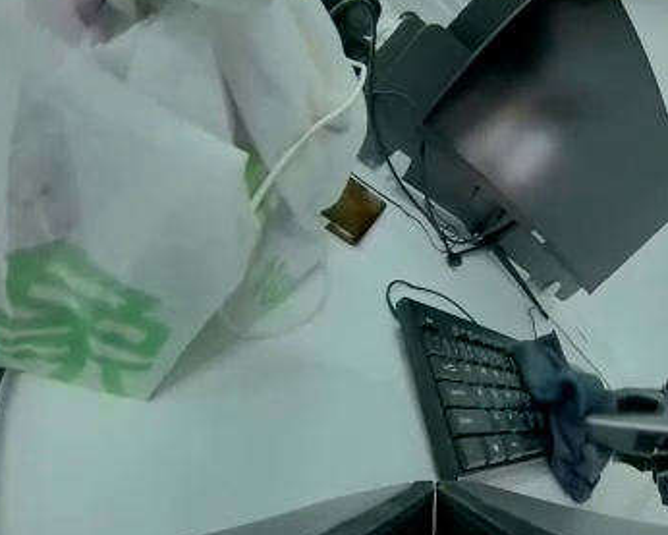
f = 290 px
Can you tell how far the spot at pixel (392,315) is from the camera? In cm, please.
22.9

If I'm looking through this camera, how far away is the keyboard at (472,393)? In cm, please.
16.4

Depth estimate for the spot at pixel (394,435), please. In cm, please.
14.0

farther from camera: the spot at pixel (468,422) than the spot at pixel (450,109)? Return a boolean.
false

I need the actual distance from the spot at pixel (392,315) to the keyboard at (472,393), not the on-screen one. In cm, please.
8.9

Please tell me whether the spot at pixel (402,491) or the spot at pixel (493,445) is farther from the camera.
spot at pixel (493,445)

